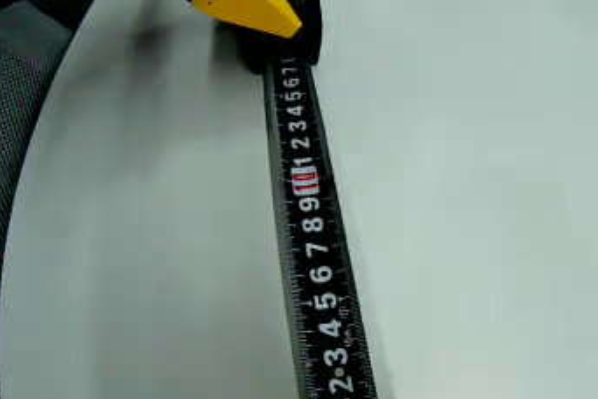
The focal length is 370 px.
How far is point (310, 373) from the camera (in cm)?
11.1
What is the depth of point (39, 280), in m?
0.147
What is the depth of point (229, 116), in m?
0.179
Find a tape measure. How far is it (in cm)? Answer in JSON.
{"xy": [322, 305], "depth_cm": 12.1}
